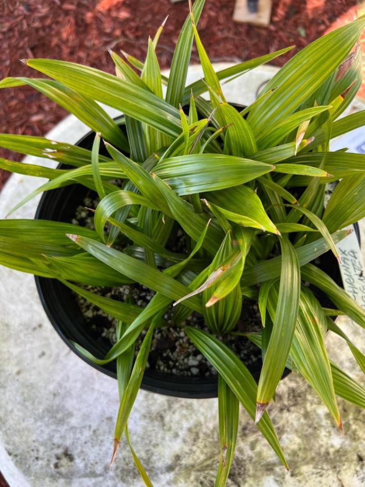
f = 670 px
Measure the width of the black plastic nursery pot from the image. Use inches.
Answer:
10.2
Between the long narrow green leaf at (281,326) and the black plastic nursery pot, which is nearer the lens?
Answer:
long narrow green leaf
